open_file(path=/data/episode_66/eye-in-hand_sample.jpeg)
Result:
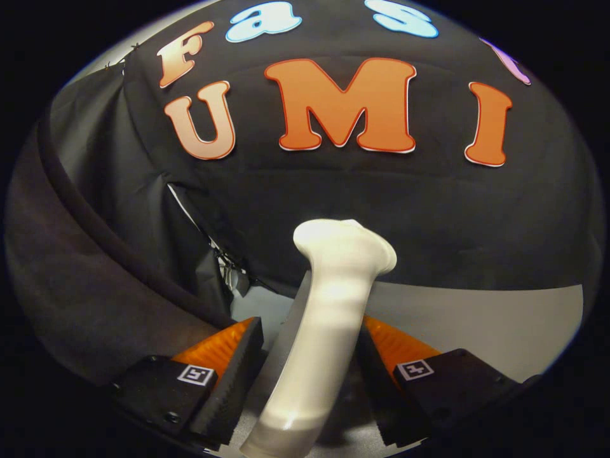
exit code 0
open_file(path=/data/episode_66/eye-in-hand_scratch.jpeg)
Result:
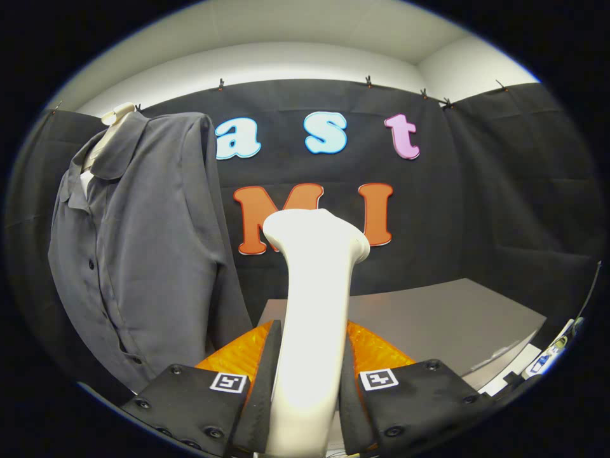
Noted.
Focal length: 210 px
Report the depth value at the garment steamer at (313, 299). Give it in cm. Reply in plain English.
Seen from the camera, the garment steamer at (313, 299) lies at a depth of 11 centimeters.
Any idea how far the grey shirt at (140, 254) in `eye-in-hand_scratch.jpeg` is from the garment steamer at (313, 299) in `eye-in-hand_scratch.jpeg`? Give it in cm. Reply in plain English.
In the real scene, the grey shirt at (140, 254) in `eye-in-hand_scratch.jpeg` and the garment steamer at (313, 299) in `eye-in-hand_scratch.jpeg` are separated by 24 centimeters, point to point.
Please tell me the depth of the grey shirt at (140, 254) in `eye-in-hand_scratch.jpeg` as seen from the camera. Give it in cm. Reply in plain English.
In camera coordinates, the grey shirt at (140, 254) in `eye-in-hand_scratch.jpeg` has a depth of 21 centimeters.
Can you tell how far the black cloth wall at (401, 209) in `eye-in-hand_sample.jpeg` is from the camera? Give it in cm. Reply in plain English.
Measured from the camera, the black cloth wall at (401, 209) in `eye-in-hand_sample.jpeg` is 64 centimeters away.
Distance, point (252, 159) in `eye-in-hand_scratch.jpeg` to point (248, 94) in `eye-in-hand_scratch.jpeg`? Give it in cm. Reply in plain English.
The vector from point (252, 159) in `eye-in-hand_scratch.jpeg` to point (248, 94) in `eye-in-hand_scratch.jpeg` has a length of 48 centimeters.
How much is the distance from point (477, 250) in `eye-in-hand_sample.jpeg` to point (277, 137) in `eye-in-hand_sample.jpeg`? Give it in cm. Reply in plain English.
From point (477, 250) in `eye-in-hand_sample.jpeg` to point (277, 137) in `eye-in-hand_sample.jpeg` it is 89 centimeters.
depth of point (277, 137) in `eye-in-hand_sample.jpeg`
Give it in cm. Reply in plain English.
Point (277, 137) in `eye-in-hand_sample.jpeg` lies at roughly 60 centimeters from the camera.
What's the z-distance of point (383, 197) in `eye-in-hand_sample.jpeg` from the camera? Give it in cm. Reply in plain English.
The distance between the camera and point (383, 197) in `eye-in-hand_sample.jpeg` comes out to 64 centimeters.
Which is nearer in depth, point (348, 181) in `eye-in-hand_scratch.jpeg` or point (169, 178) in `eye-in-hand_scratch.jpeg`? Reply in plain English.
In the depth comparison of point (348, 181) in `eye-in-hand_scratch.jpeg` and point (169, 178) in `eye-in-hand_scratch.jpeg`, the closer one is point (169, 178) in `eye-in-hand_scratch.jpeg`.
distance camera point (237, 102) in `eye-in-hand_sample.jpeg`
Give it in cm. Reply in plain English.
Looking through the camera, point (237, 102) in `eye-in-hand_sample.jpeg` is about 53 centimeters away.
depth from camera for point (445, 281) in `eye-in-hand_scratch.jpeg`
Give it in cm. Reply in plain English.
From the look of it, point (445, 281) in `eye-in-hand_scratch.jpeg` is 97 centimeters from the camera.
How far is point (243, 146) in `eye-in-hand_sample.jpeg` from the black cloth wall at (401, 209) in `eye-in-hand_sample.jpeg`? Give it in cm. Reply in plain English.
Between point (243, 146) in `eye-in-hand_sample.jpeg` and the black cloth wall at (401, 209) in `eye-in-hand_sample.jpeg`, the distance is 60 centimeters.
